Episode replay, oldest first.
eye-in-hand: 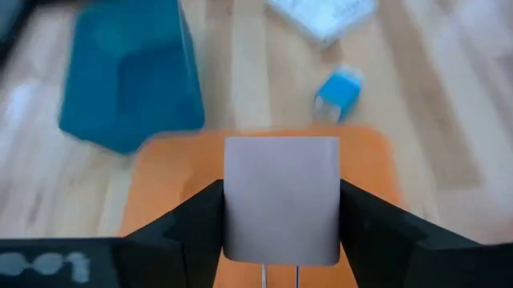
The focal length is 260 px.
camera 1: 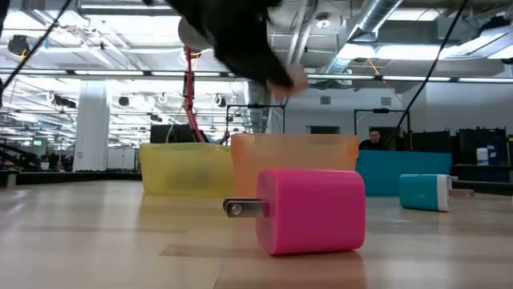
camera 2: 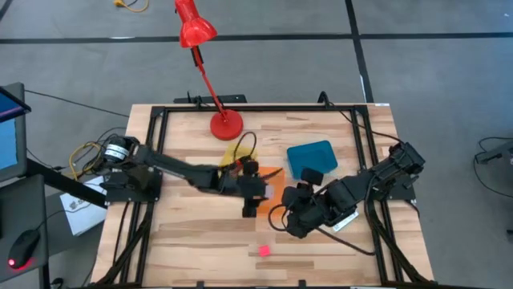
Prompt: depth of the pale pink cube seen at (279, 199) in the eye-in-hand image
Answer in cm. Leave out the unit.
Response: 8.7

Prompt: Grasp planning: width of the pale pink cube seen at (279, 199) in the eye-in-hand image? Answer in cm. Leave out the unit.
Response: 3.9

